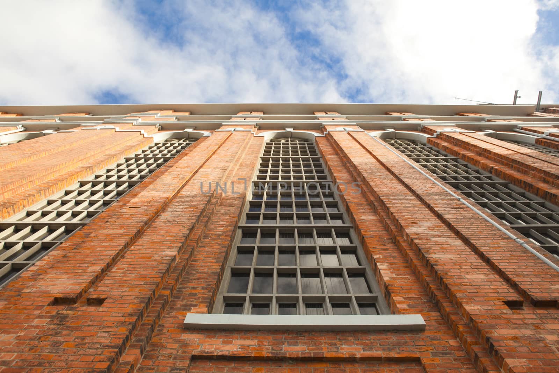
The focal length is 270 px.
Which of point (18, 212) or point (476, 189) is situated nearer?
point (18, 212)

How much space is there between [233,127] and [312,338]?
12857 mm

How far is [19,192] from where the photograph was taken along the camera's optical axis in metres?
6.89

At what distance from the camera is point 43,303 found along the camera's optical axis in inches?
141

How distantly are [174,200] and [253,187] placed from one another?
2.82 metres

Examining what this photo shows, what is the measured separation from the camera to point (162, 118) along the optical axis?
58.5 ft

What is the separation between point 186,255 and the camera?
468cm

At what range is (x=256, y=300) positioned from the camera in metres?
4.26

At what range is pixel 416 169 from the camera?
8273mm

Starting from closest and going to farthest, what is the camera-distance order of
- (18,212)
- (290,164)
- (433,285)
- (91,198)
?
(433,285) < (18,212) < (91,198) < (290,164)

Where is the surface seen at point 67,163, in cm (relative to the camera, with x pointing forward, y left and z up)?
(877, 684, 74)

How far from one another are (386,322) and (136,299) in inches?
130

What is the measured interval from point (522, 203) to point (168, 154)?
12.7 meters

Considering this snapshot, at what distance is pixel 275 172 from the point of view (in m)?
10.2

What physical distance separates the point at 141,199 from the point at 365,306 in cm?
531

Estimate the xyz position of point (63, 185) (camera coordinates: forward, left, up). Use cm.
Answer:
(779, 620, 4)

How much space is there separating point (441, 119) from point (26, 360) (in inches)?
848

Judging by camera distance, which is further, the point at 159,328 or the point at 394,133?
the point at 394,133

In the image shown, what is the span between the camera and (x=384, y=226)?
5.78m

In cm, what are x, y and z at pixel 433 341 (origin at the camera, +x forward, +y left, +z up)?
(335, -190, -191)

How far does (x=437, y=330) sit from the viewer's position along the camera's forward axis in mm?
3490

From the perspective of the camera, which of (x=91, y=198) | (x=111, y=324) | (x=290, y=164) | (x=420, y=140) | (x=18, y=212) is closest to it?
(x=111, y=324)

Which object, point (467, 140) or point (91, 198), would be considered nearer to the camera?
point (91, 198)
